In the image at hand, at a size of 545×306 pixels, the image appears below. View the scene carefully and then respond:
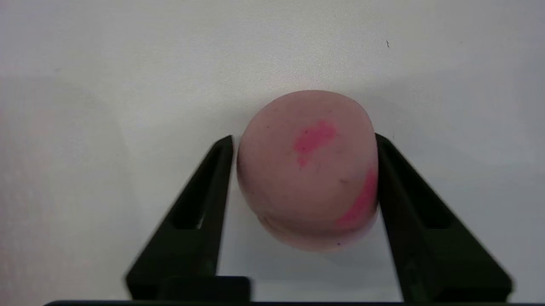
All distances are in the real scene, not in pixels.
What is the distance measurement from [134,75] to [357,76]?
5.63 inches

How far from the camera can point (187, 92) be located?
0.18 meters

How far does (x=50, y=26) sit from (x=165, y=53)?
2.94 inches

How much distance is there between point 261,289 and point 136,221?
0.10m

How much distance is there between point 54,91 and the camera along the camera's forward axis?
17.9 centimetres

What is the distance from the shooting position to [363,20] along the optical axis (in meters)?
0.17

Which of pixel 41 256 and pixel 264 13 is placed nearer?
pixel 264 13

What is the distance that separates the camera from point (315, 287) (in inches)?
7.63

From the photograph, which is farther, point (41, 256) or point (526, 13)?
point (41, 256)

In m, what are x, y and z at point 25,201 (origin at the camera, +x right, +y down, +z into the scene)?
(-0.172, 0.033, 0.189)

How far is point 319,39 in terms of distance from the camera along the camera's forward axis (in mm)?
172

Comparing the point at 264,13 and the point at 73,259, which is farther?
the point at 73,259

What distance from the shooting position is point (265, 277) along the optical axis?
0.634ft

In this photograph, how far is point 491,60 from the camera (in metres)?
0.17

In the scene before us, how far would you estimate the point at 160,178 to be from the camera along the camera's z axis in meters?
0.19

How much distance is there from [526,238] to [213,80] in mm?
235

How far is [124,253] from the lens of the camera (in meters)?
0.19

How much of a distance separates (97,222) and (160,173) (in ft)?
0.19

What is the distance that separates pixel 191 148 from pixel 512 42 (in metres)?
0.21

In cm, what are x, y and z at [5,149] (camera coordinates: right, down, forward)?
(-18.1, -0.3, 18.5)

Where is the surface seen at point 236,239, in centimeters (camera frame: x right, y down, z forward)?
(-2.5, 5.9, 19.0)
